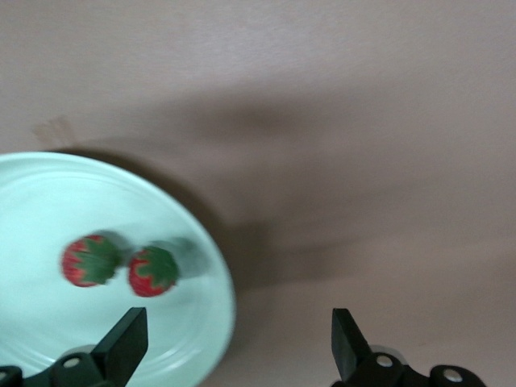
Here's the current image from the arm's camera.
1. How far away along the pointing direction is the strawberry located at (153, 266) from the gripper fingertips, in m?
0.028 m forward.
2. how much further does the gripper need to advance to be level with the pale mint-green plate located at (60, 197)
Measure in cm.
That'd be 3.2 cm.
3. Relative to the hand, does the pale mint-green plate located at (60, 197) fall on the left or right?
Looks like left.
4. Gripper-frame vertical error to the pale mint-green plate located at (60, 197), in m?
Shift 0.059 m up.
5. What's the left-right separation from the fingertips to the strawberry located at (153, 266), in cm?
Looks like 5.5 cm to the left.
